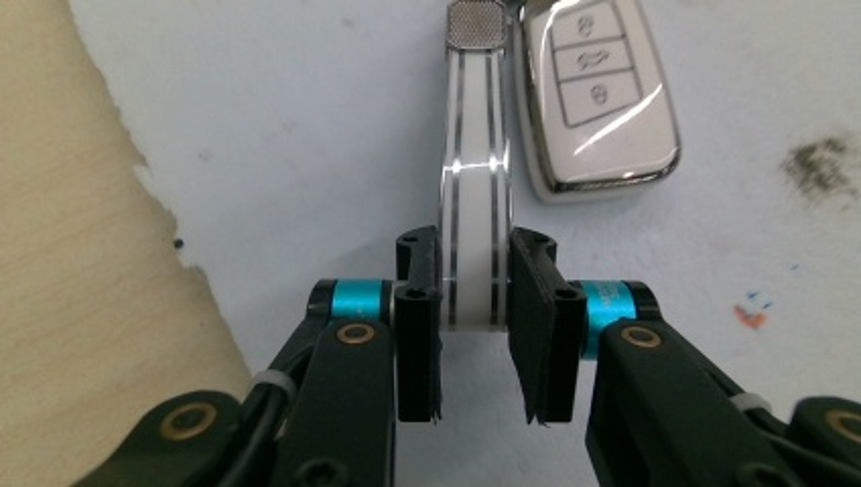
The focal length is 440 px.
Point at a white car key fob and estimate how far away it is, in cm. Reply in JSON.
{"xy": [593, 98], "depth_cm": 12.6}
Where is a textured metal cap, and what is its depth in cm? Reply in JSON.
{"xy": [482, 35], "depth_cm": 11.5}
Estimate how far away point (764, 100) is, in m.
0.141
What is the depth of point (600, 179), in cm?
12.2
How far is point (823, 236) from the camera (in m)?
0.133
